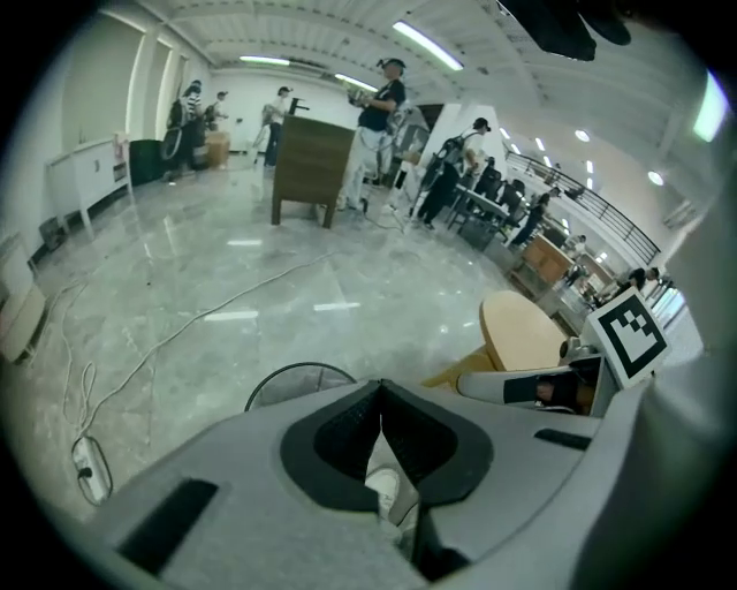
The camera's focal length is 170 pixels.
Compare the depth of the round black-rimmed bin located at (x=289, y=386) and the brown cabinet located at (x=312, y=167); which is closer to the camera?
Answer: The round black-rimmed bin.
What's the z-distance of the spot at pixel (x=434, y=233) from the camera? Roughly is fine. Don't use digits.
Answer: Two hundred twenty-eight centimetres.
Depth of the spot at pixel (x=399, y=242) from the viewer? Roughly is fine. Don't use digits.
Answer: One hundred fifty-eight centimetres.
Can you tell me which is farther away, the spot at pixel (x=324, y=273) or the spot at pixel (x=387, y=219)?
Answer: The spot at pixel (x=387, y=219).
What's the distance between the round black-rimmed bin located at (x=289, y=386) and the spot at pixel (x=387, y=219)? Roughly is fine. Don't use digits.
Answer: One hundred ninety-seven centimetres.
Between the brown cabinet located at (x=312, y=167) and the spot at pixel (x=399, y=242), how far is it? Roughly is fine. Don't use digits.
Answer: Ninety-five centimetres.
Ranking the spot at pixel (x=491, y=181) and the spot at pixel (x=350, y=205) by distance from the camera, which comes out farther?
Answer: The spot at pixel (x=491, y=181).
